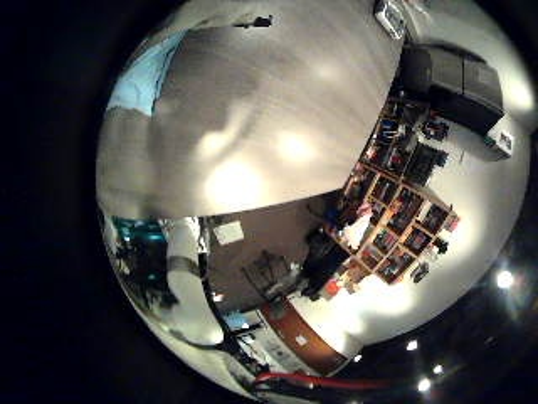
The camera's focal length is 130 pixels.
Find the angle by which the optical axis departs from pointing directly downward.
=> 42°
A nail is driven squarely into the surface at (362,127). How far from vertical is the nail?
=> 0°
